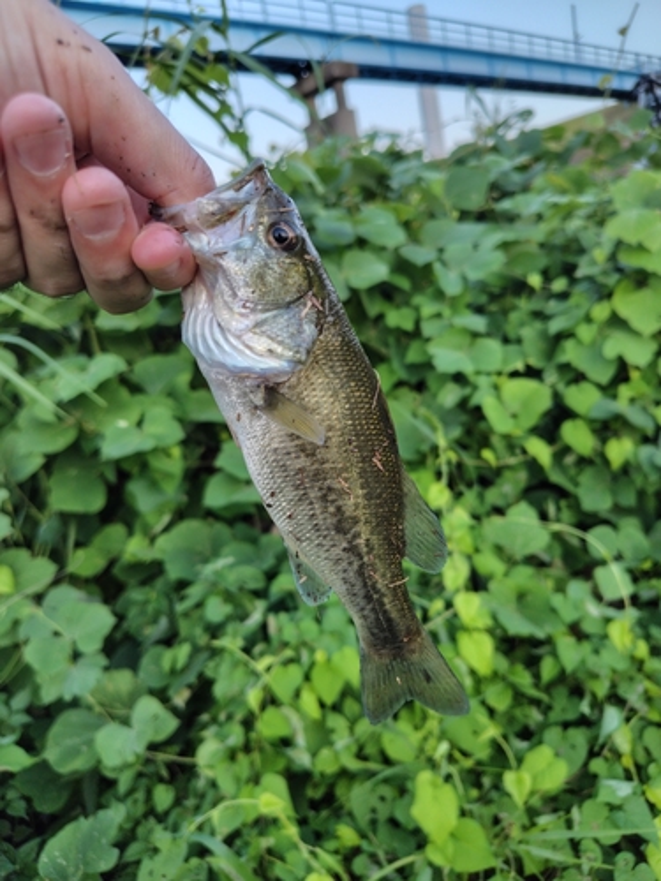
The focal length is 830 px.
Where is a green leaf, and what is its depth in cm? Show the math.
Position in the image: (191, 547)
Edge pixels: (164, 561), (224, 529)
Apparent size = √((224 − 164)² + (561 − 529)²) = 68 px
Physical size ≈ 8.0 cm
Depth = focal length × physical size ÷ apparent size = 830 × 8.0 ÷ 68 = 97.6 cm
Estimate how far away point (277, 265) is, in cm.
64.0
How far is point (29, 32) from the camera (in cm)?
57.3
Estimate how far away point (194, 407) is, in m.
1.034
